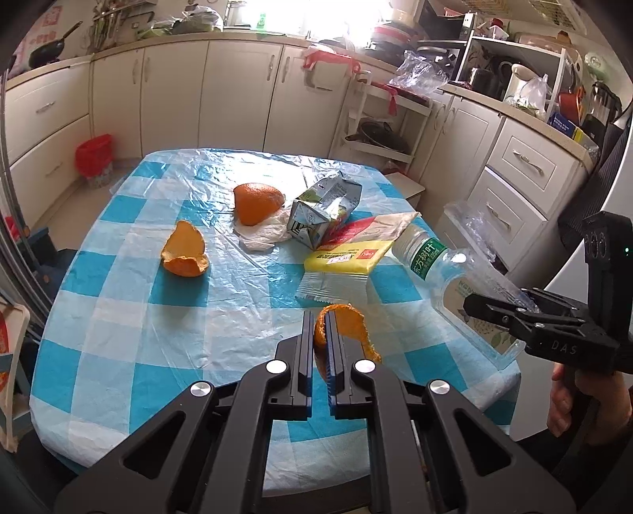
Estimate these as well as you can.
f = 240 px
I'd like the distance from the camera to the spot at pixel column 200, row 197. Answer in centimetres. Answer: around 30.1 centimetres
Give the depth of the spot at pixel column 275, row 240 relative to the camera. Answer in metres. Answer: around 0.267 metres
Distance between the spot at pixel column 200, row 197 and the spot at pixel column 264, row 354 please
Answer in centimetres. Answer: around 23.5 centimetres
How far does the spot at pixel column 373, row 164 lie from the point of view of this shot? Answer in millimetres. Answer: around 1140 millimetres
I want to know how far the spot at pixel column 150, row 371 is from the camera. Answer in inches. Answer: around 5.2 inches
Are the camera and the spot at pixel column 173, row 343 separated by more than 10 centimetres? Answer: yes
